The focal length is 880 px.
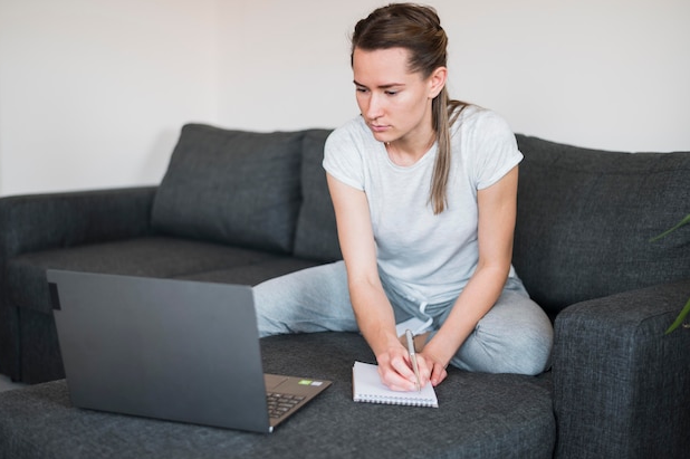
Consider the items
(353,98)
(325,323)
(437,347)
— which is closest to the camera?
(437,347)

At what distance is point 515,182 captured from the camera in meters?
1.88

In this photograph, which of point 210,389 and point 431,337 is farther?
point 431,337

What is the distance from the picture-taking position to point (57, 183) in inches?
142

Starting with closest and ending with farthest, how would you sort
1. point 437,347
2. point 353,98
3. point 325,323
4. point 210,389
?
point 210,389, point 437,347, point 325,323, point 353,98

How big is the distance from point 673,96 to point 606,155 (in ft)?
1.24

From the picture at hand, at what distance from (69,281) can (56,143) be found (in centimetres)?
236

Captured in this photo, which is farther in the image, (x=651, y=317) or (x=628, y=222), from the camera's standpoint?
(x=628, y=222)

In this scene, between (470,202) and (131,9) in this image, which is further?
(131,9)

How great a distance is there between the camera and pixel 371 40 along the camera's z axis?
5.77ft

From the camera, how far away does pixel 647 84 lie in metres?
2.45

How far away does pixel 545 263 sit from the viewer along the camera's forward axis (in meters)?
2.14

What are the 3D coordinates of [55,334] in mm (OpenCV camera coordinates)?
(-882, 320, 2682)

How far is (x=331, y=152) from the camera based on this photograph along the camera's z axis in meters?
2.00

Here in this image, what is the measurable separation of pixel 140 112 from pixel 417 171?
7.19 feet

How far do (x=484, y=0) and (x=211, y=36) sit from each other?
1.60 meters

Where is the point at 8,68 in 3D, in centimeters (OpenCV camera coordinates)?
(-131, -62, 342)

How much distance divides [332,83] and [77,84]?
1.07 meters

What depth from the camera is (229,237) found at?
308cm

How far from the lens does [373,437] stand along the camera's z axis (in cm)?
141

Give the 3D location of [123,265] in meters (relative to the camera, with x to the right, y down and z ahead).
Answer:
(-0.69, 0.11, 2.73)

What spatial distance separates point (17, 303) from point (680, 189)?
1.99m

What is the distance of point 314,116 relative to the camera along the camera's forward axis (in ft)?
11.5
